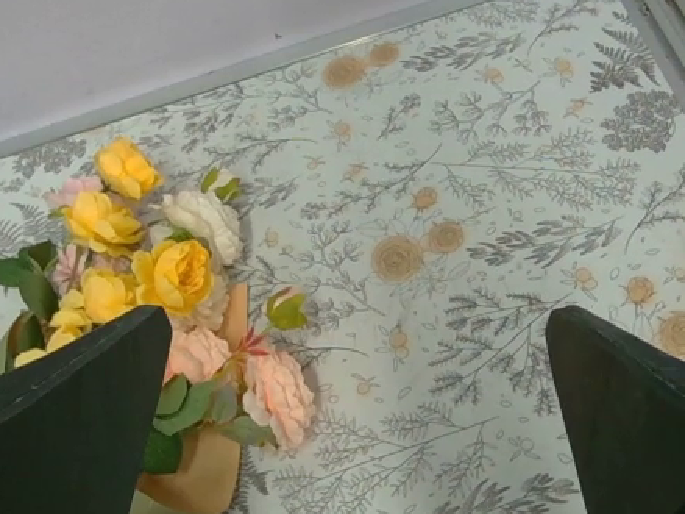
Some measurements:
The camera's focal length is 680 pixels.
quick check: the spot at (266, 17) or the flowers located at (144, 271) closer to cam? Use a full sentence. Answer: Looking at the spot at (266, 17) and the flowers located at (144, 271), what sits nearer the lens is the flowers located at (144, 271).
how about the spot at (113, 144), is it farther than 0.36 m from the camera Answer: Yes.
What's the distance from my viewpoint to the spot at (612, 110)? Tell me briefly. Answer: The spot at (612, 110) sits 0.527 m from the camera.
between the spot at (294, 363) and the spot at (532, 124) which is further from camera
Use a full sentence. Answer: Between the spot at (294, 363) and the spot at (532, 124), the greater distance from the camera belongs to the spot at (532, 124).
